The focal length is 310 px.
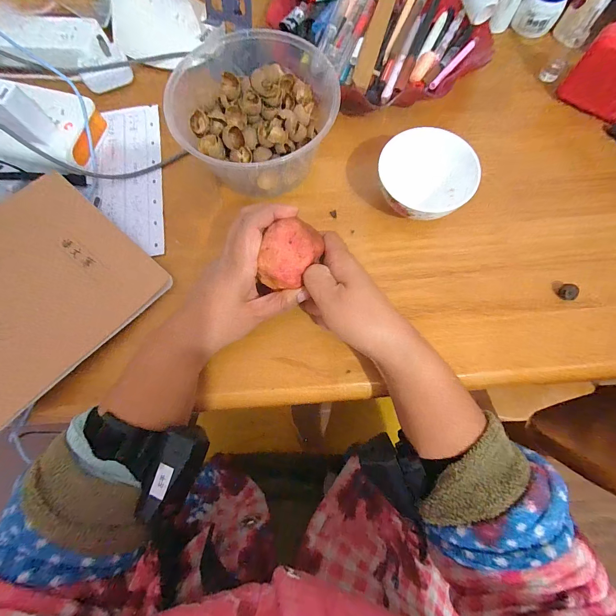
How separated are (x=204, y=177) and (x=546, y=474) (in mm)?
438

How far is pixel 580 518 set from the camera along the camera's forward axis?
3.454 ft

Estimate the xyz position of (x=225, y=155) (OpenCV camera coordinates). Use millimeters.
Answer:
(-88, -162, 333)

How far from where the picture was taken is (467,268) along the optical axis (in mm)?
335

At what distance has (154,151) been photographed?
15.09 inches

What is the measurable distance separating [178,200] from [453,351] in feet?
1.13

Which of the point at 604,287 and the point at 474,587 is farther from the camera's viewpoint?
the point at 604,287

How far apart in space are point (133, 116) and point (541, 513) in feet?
1.89

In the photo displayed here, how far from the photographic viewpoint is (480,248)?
34.1 centimetres

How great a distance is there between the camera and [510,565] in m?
0.22

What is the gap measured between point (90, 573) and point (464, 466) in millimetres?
285

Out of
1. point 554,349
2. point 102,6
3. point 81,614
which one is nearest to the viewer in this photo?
point 81,614

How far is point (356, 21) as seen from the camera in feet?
1.29

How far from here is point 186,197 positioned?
1.203ft

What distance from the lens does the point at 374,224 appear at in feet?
1.16

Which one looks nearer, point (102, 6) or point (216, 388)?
point (216, 388)

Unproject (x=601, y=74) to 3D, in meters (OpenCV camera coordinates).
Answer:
(0.329, -0.263, 0.351)

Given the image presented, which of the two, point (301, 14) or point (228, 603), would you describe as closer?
point (228, 603)

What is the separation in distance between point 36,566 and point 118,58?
0.53 meters

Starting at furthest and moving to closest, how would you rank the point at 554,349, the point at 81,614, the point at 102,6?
the point at 102,6, the point at 554,349, the point at 81,614

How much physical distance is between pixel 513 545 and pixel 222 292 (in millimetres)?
281

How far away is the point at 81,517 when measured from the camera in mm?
219

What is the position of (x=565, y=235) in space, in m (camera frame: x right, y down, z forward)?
(0.287, -0.080, 0.348)
